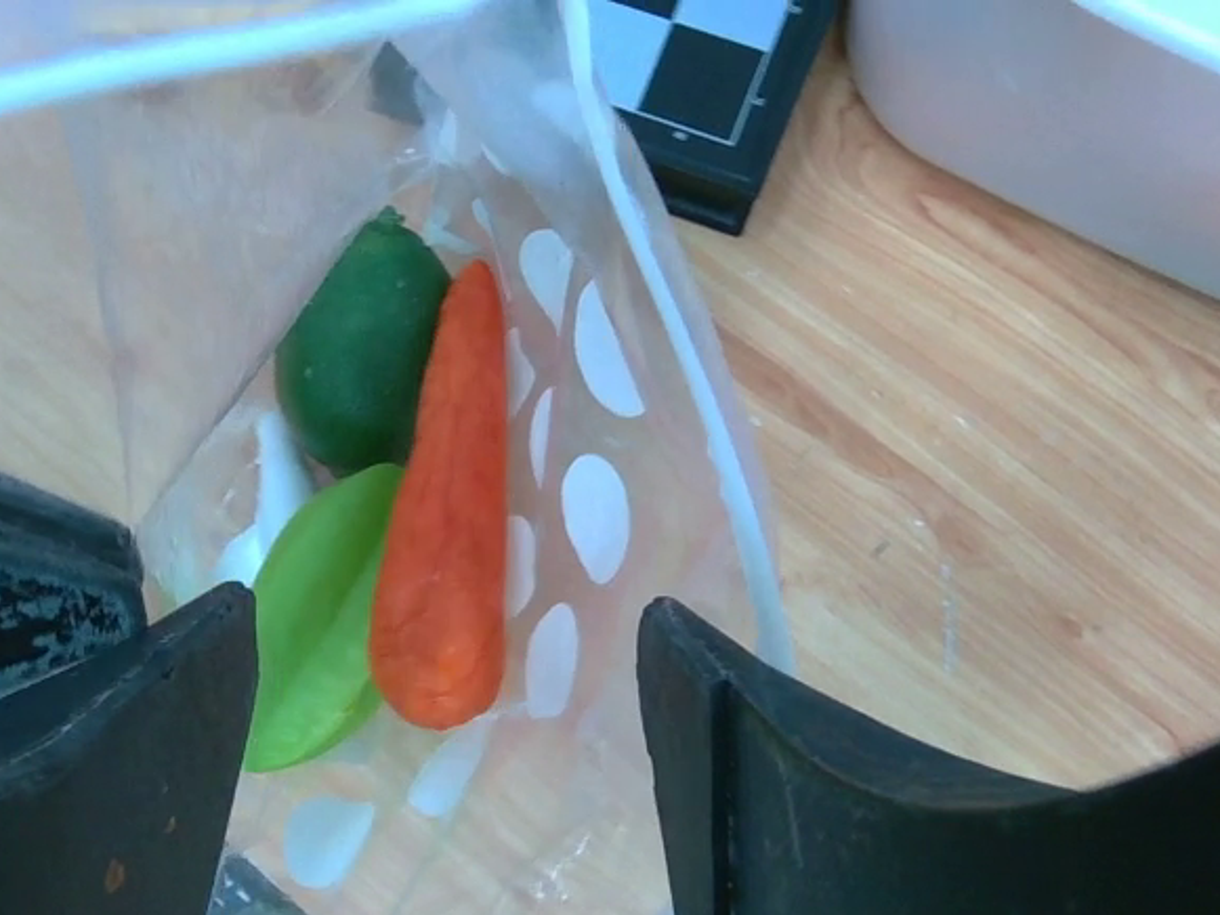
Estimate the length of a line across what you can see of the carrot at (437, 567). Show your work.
Real size ≈ 13.0 cm
Edges: (435, 729), (441, 305)
Size in pixels = √((441 - 435)² + (729 - 305)²) = 424 px
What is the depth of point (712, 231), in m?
0.344
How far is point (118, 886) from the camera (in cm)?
9.4
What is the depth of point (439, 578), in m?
0.241
